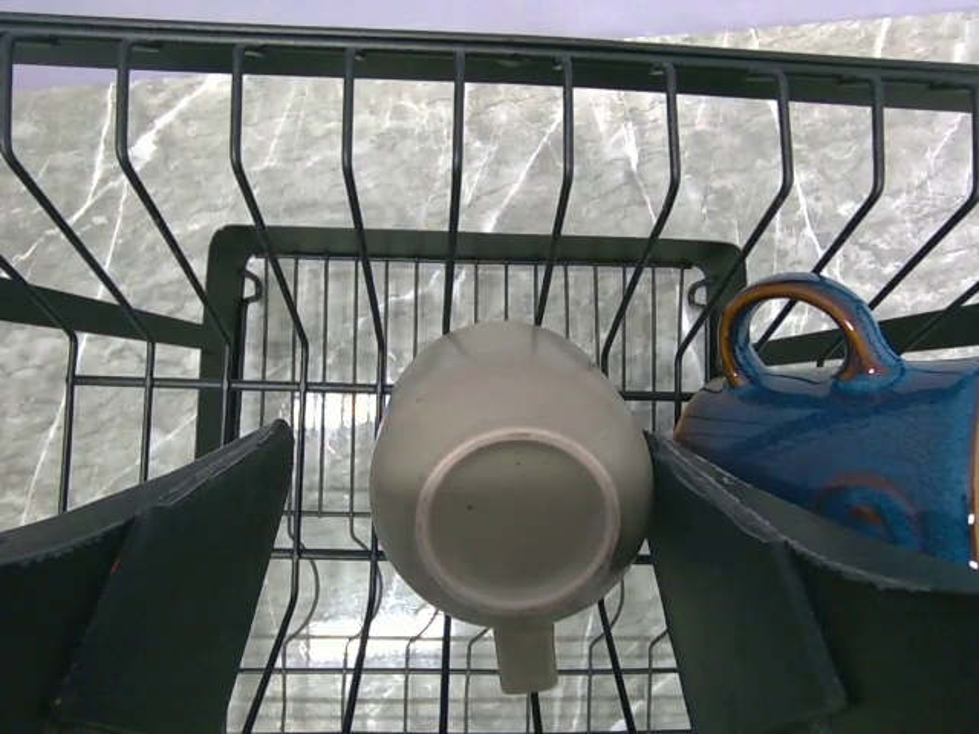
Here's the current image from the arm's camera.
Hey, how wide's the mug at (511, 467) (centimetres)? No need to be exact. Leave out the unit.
6

